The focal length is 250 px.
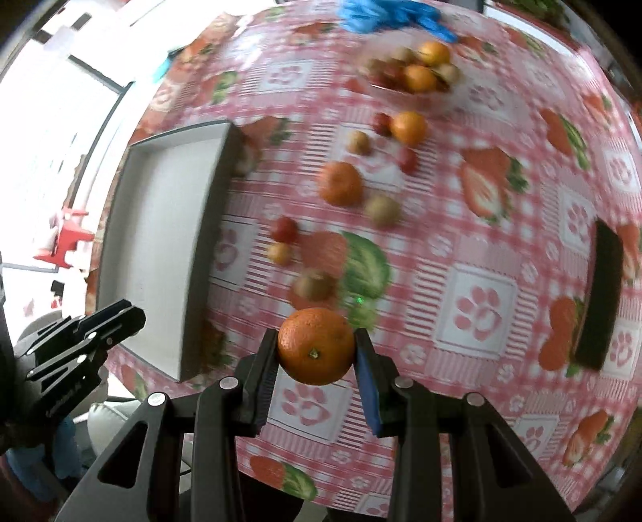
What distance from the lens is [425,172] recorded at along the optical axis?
0.202 m

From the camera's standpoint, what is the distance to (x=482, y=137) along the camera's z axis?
185 mm

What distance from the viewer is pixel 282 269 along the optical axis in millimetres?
231

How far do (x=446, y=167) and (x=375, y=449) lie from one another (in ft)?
0.921

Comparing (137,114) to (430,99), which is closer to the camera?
(430,99)

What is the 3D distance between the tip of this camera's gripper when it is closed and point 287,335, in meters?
0.029

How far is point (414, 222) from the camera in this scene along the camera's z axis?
7.97 inches

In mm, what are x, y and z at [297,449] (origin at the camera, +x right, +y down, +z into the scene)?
(-18, 183, 211)

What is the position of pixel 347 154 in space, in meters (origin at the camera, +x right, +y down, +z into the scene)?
(0.032, -0.119, 0.224)

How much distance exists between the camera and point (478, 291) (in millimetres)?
181

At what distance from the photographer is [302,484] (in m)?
0.204

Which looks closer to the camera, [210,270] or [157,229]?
[210,270]

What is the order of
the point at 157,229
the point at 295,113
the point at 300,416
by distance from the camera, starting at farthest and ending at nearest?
the point at 157,229 → the point at 295,113 → the point at 300,416

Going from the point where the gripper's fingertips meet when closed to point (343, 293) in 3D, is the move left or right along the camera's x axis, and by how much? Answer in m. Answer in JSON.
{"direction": "right", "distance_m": 0.023}

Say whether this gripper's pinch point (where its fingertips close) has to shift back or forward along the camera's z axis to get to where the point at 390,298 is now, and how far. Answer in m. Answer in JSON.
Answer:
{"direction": "forward", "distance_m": 0.074}

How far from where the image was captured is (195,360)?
239mm

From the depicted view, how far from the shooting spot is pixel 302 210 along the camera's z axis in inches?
9.09

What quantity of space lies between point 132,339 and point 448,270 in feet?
1.320

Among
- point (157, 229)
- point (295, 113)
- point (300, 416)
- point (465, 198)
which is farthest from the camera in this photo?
point (157, 229)

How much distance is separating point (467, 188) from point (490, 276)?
8.3 centimetres

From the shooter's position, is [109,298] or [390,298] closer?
[390,298]

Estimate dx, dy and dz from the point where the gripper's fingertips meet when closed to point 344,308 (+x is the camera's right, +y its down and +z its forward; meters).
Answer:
(0.024, -0.006, 0.084)

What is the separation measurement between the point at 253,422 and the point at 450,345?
7.15 inches

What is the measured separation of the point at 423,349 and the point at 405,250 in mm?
88

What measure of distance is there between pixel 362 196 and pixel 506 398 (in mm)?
244

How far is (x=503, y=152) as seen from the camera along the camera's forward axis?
178 mm

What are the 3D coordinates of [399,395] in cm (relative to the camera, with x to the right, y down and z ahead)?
(2.8, 4.0, 7.2)
